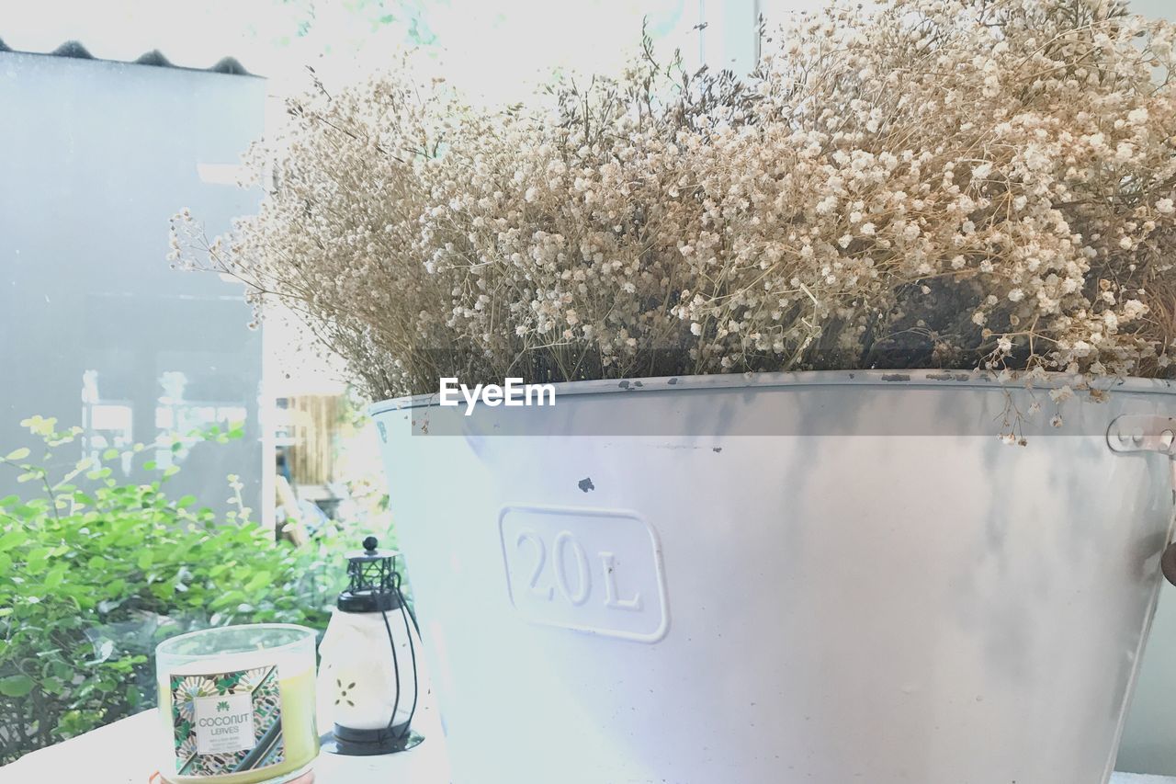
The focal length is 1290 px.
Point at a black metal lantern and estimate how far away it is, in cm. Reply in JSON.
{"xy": [370, 659], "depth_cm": 84.6}
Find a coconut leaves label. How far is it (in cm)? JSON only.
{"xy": [227, 721], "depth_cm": 70.8}
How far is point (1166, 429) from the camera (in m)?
0.595
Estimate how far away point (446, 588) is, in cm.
68.2
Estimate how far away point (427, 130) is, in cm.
69.2
